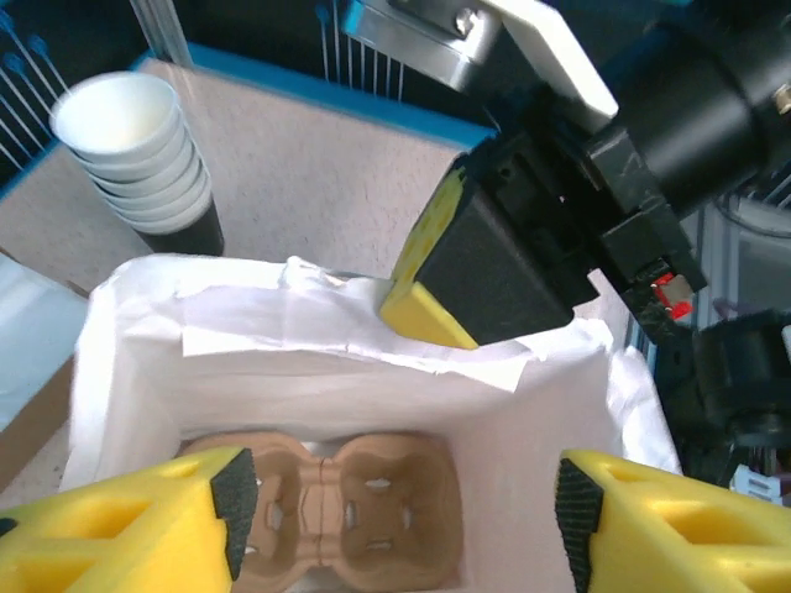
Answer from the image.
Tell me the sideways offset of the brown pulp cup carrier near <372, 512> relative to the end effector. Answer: 0.021 meters left
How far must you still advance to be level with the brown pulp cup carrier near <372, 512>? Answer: 0.169 meters
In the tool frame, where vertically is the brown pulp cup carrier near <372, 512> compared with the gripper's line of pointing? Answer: 0.223 meters down
